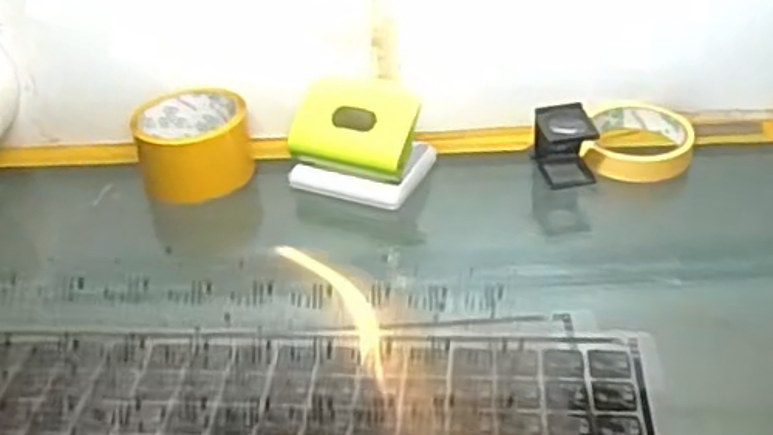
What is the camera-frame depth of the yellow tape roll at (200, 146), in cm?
75.5
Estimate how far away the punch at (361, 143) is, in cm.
72.2
